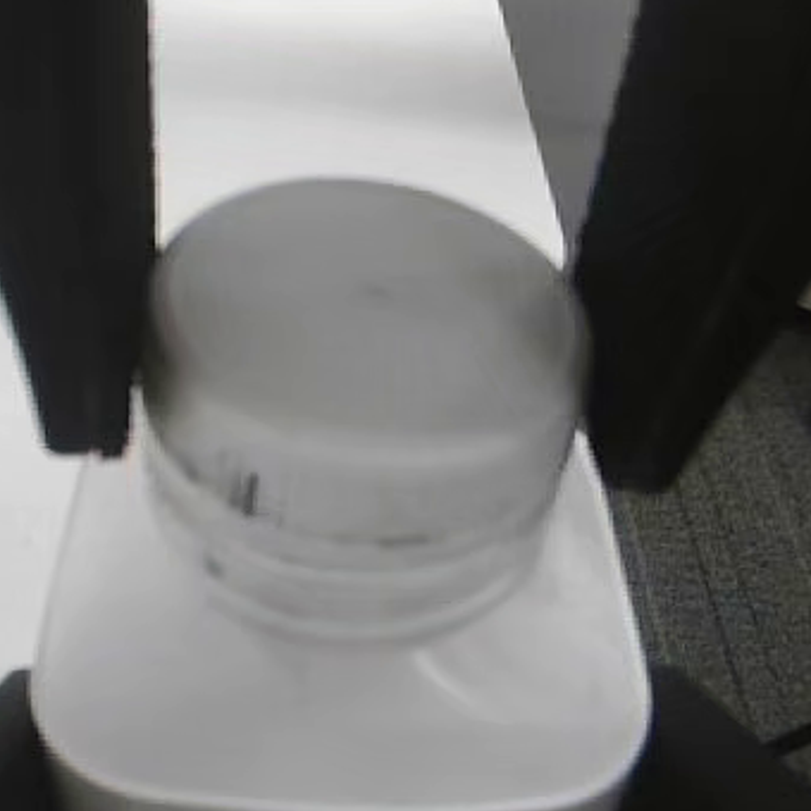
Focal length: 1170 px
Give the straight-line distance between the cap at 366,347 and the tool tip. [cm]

4.8 centimeters

